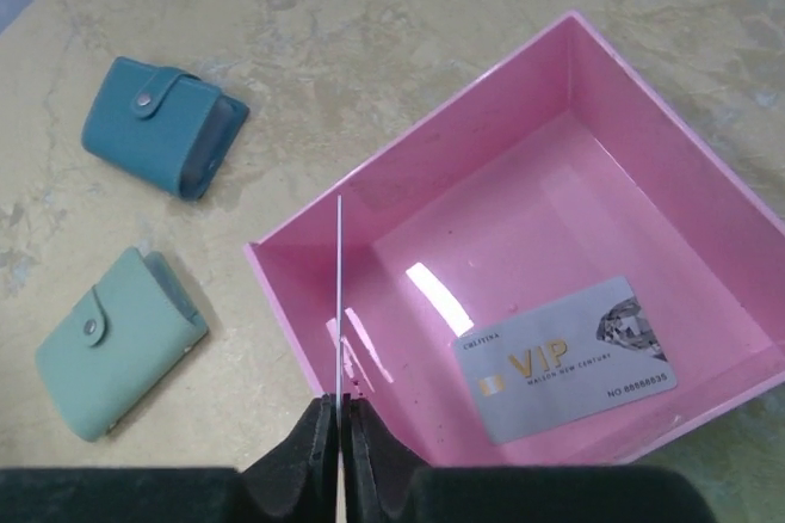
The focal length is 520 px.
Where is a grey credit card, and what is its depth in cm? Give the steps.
Pixel: (558, 364)
Endpoints: (472, 396), (652, 329)
Apparent span = sqrt((652 - 472)**2 + (396 - 329)**2) = 192 px
Real span ~ 8.5 cm
Distance from the camera = focal length * real span / apparent span = 520 * 8.5 / 192 = 23.0 cm
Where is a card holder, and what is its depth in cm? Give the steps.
Pixel: (133, 327)
Endpoints: (55, 403), (177, 280)
Apparent span = sqrt((177 - 55)**2 + (403 - 280)**2) = 173 px
Real span ~ 11.0 cm
Distance from the camera = focal length * real span / apparent span = 520 * 11.0 / 173 = 33.1 cm
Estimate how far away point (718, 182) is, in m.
0.18
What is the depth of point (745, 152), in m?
0.23
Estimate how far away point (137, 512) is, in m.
0.03
